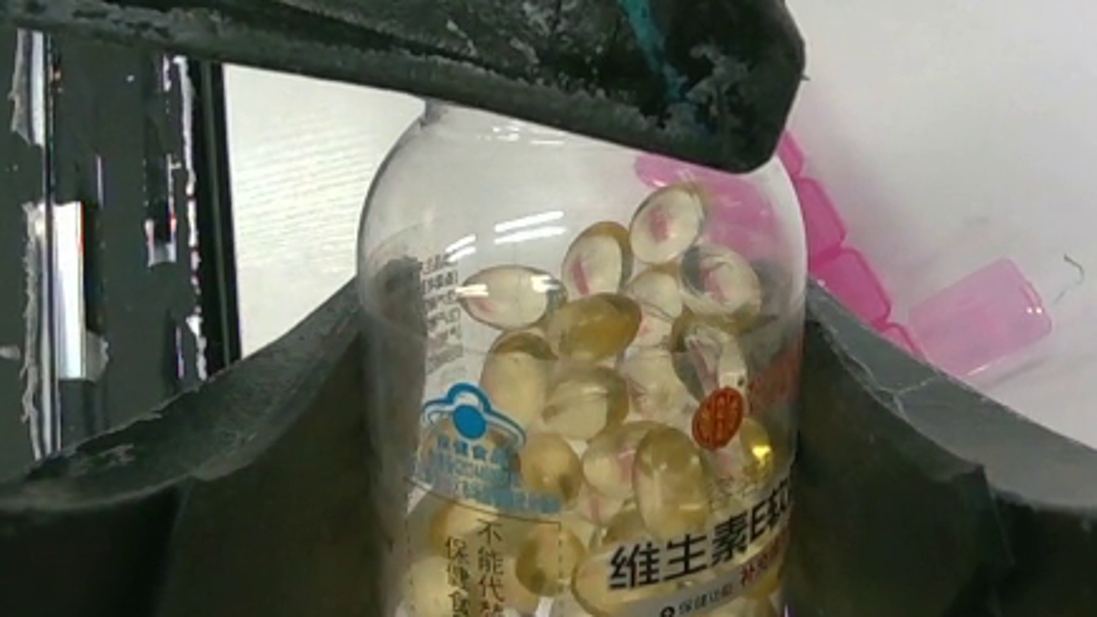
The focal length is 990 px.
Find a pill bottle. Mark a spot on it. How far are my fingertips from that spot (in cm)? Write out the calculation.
Where the fingertips would meet: at (586, 275), depth ≈ 14.9 cm
Pill bottle: at (584, 305), depth ≈ 9.1 cm
Ahead = object depth - fingertip depth = 9.1 - 14.9 = -5.8 cm
Right of the fingertips ≈ 0.1 cm
Down from the fingertips ≈ -0.4 cm
Distance = √(ahead² + right² + down²) = √((-5.8)² + 0.1² + (-0.4)²) = 5.8 cm
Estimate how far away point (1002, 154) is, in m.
0.357
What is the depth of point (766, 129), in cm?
9.1
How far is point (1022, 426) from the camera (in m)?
0.084
